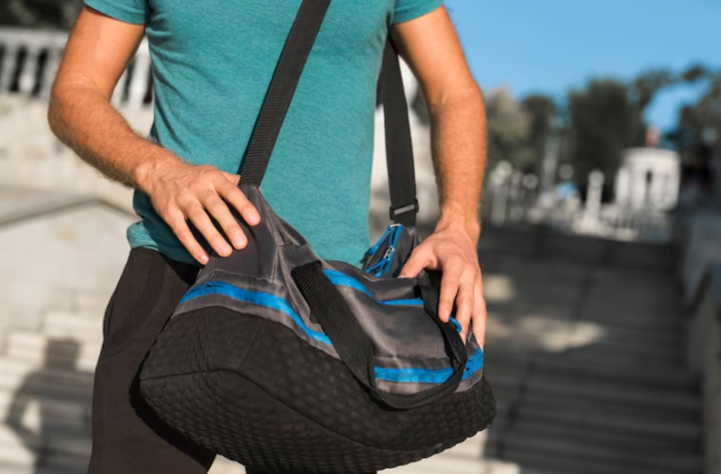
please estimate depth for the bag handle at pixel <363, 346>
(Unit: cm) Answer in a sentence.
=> In camera coordinates, the bag handle at pixel <363, 346> has a depth of 197.7 centimetres.
